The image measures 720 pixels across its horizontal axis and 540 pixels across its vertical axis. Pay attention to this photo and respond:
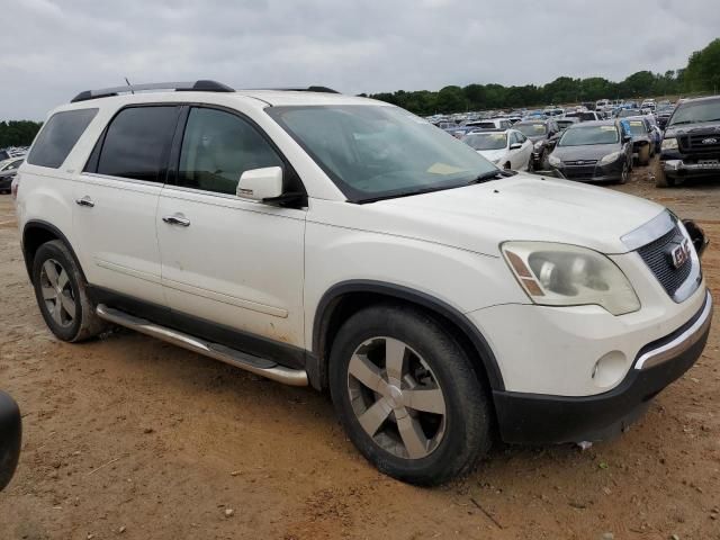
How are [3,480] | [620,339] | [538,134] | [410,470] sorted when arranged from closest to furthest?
[3,480] < [620,339] < [410,470] < [538,134]

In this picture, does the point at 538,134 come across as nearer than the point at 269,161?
No

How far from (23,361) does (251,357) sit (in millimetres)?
2288

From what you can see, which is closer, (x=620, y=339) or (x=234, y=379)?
(x=620, y=339)

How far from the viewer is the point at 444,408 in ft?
8.91

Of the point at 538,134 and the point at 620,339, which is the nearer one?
the point at 620,339

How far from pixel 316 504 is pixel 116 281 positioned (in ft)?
7.30

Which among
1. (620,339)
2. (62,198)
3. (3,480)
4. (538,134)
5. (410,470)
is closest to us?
(3,480)

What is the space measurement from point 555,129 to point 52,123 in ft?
76.3

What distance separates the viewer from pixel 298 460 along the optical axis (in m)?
3.26

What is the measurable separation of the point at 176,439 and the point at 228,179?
1.47 metres

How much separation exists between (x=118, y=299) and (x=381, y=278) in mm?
2334

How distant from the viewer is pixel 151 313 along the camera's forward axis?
13.5 feet

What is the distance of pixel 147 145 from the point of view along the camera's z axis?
407 cm

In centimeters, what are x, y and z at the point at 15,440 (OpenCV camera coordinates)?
(-84, 41, 154)

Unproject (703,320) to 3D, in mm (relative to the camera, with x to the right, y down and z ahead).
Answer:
(1616, 235, 2982)

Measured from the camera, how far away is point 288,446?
11.2 ft

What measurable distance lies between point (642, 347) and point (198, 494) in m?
2.09

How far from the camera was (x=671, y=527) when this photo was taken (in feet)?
8.64

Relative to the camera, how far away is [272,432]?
3557 mm

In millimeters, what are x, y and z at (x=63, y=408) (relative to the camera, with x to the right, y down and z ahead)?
(-1850, 867, 3959)

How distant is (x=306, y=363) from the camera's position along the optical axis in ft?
10.7

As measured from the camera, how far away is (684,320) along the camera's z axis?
9.18ft
